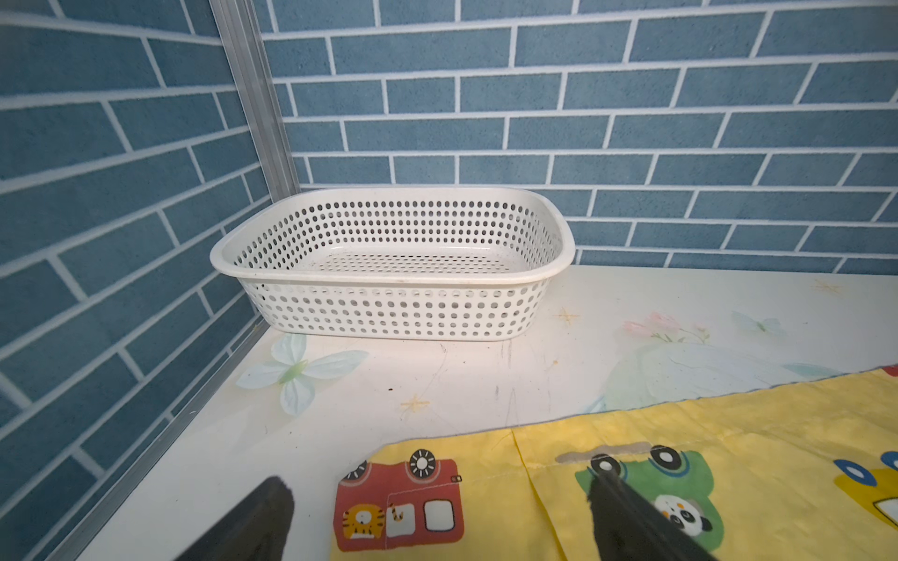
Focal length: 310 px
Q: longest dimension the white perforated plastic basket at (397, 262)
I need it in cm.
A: 32.0
